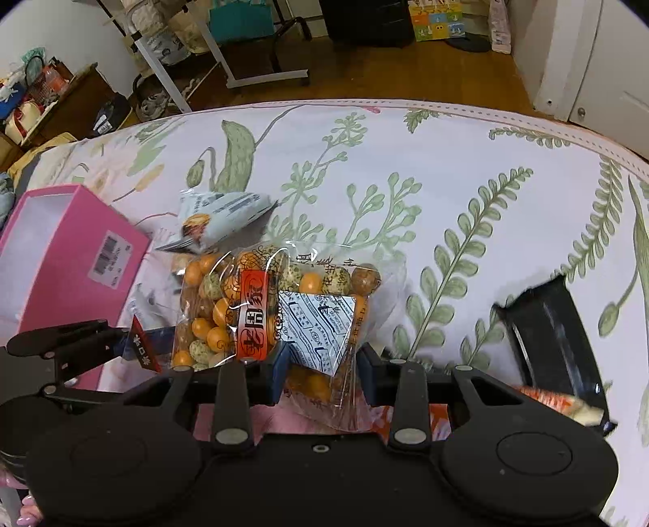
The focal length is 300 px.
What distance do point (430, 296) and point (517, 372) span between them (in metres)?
0.079

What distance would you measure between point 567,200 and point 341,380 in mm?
234

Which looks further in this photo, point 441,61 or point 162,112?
point 162,112

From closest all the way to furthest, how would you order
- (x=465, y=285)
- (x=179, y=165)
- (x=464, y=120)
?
(x=465, y=285), (x=464, y=120), (x=179, y=165)

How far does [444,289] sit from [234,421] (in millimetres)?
166

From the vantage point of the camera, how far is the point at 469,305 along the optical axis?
181 millimetres

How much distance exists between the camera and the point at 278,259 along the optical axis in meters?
0.169

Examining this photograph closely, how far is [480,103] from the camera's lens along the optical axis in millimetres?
809

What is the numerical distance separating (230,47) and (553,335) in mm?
1500

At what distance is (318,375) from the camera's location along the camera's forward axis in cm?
13.5

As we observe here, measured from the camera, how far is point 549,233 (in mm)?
180

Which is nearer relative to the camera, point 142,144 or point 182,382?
point 182,382

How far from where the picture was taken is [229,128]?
33.1 centimetres

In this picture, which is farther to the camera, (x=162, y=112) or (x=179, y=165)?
(x=162, y=112)

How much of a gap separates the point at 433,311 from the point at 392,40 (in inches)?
54.49

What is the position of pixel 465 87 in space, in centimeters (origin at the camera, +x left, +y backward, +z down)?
(-53.7, -85.1, -71.8)

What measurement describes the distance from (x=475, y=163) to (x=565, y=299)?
0.445ft

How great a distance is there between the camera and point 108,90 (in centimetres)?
90.4

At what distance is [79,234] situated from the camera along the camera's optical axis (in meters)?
0.205

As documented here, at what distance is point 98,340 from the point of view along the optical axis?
0.501ft

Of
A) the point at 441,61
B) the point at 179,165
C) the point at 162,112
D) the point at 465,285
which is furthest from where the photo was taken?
the point at 162,112

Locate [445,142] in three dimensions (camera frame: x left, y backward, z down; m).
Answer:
(-0.113, -0.236, -0.126)

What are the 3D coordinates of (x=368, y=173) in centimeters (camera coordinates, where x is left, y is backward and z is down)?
(-4.1, -24.2, -9.2)
